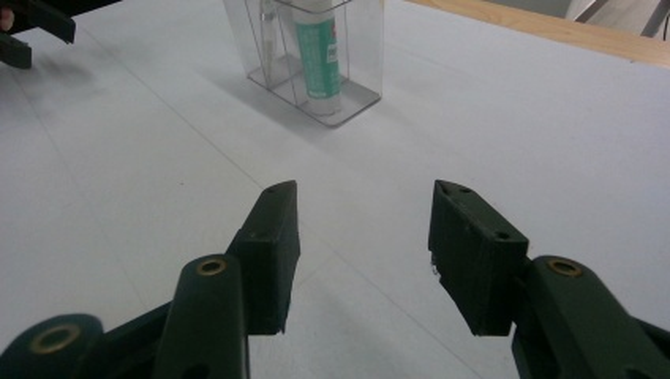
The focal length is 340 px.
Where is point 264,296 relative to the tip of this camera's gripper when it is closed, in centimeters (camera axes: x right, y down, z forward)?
(-2.5, 1.6, -3.4)

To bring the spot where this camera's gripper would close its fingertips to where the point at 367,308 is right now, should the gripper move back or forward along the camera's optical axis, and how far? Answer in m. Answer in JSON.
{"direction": "forward", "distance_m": 0.055}

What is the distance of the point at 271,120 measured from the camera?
0.274 metres

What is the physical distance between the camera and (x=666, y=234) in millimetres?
180

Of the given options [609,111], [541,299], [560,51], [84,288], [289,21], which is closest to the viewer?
[541,299]

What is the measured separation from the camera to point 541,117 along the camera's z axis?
248 mm

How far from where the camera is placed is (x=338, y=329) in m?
0.162

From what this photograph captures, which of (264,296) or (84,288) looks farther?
(84,288)

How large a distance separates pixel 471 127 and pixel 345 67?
0.101 m

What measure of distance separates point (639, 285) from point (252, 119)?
0.863 feet

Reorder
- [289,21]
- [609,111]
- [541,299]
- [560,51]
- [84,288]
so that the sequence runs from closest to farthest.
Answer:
[541,299] < [84,288] < [289,21] < [609,111] < [560,51]

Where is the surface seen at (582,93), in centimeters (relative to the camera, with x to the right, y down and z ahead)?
(19.2, -7.4, 26.2)

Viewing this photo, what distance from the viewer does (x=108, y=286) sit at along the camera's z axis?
18.8 cm

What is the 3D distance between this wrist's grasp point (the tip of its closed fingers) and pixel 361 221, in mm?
90

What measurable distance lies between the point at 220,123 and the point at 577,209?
0.833ft

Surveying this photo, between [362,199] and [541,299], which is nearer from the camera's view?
[541,299]

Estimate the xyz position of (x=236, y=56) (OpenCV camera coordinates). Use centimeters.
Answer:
(-10.2, -14.0, 35.7)

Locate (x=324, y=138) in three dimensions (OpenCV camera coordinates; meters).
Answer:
(-0.007, -0.038, 0.254)

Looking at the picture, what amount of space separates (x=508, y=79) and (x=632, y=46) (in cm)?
16.7

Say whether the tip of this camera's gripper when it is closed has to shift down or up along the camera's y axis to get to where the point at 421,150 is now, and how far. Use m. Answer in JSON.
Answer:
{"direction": "up", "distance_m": 0.035}

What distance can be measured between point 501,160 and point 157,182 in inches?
9.23

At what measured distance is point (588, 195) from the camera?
0.200 meters

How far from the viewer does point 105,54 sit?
0.389 m

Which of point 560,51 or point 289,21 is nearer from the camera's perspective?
point 289,21

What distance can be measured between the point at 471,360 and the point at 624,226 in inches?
4.66

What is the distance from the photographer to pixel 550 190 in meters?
0.204

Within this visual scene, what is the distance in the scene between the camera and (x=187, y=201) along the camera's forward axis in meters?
0.224
